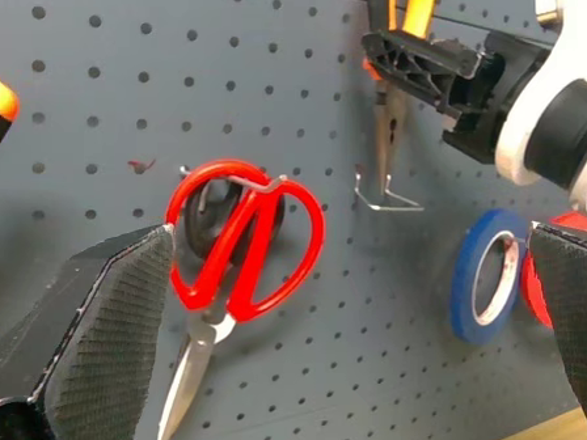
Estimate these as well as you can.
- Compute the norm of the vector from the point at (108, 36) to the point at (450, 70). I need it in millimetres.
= 166
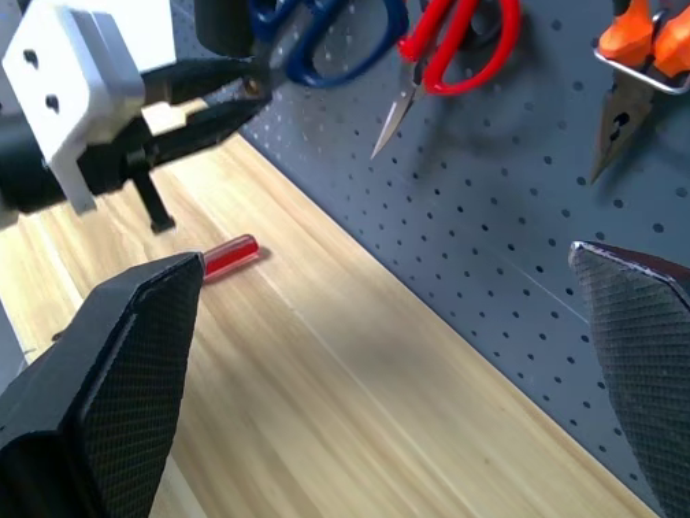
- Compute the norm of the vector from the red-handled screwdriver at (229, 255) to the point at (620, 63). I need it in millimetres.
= 349
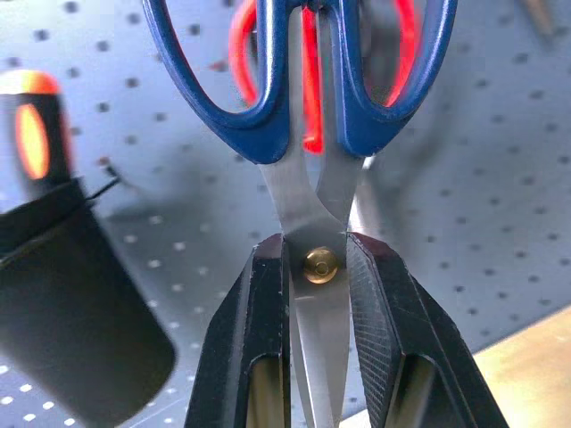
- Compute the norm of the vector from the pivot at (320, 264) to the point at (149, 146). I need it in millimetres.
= 155
